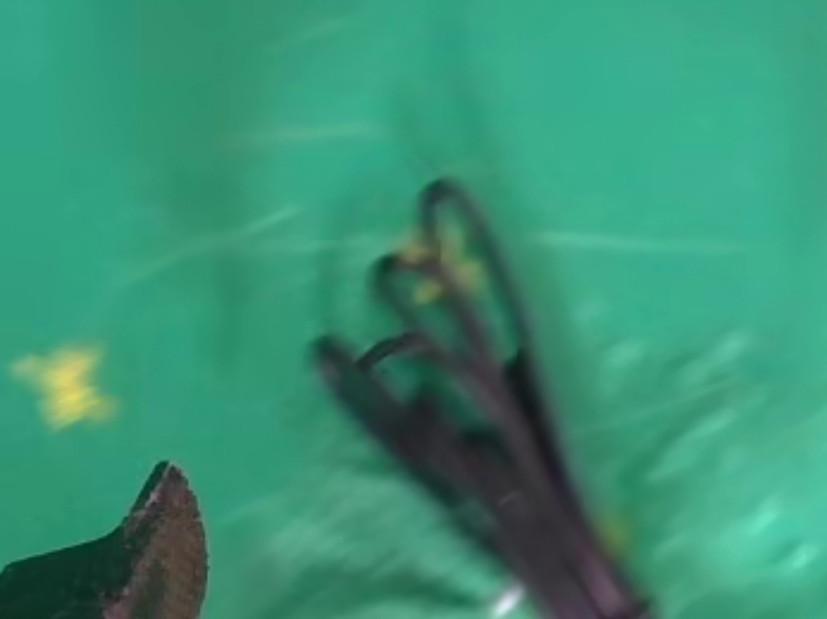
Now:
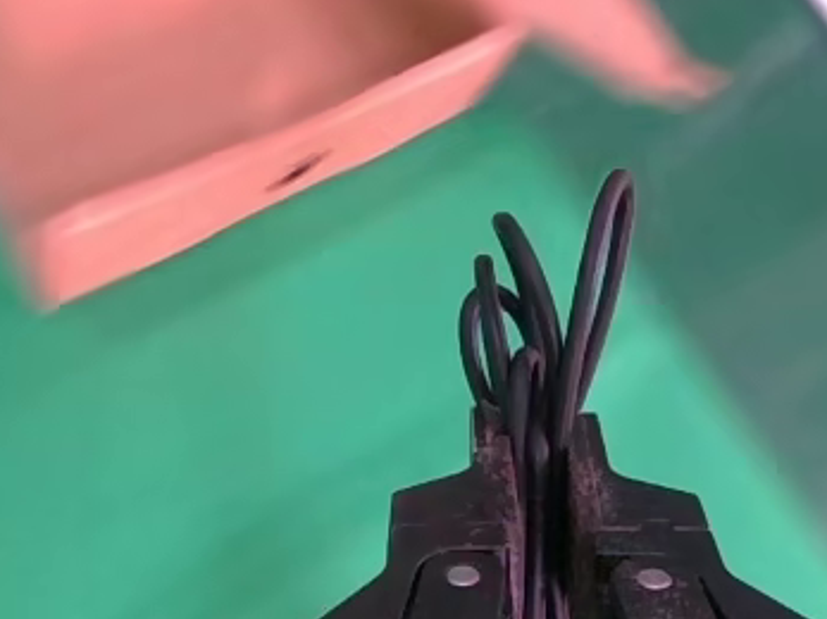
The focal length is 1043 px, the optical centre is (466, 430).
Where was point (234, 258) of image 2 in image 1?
out of view
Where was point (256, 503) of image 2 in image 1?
out of view
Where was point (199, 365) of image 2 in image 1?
out of view
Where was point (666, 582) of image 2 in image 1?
on the gripper
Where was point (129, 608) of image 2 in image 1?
out of view
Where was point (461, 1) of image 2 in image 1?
out of view
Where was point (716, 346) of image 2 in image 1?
out of view
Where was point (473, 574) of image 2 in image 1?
on the gripper
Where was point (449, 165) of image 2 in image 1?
out of view
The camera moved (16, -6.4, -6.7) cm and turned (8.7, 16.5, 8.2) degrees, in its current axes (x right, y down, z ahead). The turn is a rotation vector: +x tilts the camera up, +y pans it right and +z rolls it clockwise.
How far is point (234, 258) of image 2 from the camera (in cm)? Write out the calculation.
Match in image 1: out of view, so can't triangulate
Estimated depth ≈ 36.1 cm
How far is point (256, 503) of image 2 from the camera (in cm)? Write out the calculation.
Match in image 1: out of view, so can't triangulate
Estimated depth ≈ 33.4 cm
